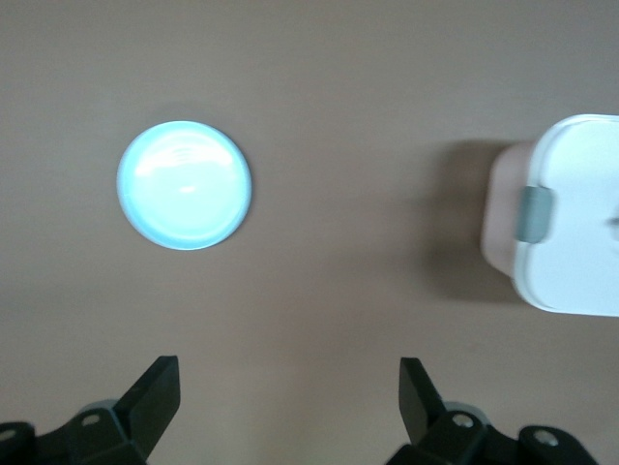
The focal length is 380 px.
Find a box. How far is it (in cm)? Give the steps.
Location: (572, 242)
Edges: (550, 129), (550, 310)
Apparent size = 310 - 129 = 181 px
True size: about 21.7 cm
Depth = focal length * true size / apparent size = 380 * 21.7 / 181 = 45.6 cm
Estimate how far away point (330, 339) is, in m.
0.61
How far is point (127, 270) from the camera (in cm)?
57.6
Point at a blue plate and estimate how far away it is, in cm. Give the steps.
Location: (185, 185)
Edges: (117, 185), (250, 185)
Apparent size = 250 - 117 = 133 px
True size: about 19.1 cm
Depth = focal length * true size / apparent size = 380 * 19.1 / 133 = 54.6 cm
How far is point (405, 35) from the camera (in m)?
0.54
